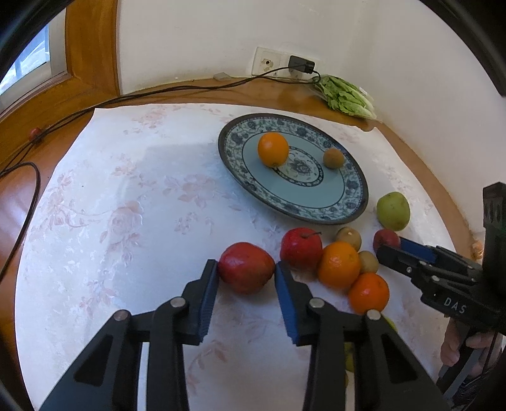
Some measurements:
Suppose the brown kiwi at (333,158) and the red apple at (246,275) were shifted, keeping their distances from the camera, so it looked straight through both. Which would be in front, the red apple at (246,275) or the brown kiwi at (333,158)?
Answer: the red apple
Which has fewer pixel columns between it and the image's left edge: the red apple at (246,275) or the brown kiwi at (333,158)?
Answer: the red apple
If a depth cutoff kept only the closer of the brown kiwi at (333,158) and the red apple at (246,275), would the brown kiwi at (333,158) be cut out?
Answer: yes
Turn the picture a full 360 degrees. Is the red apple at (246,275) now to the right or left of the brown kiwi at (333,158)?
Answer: left
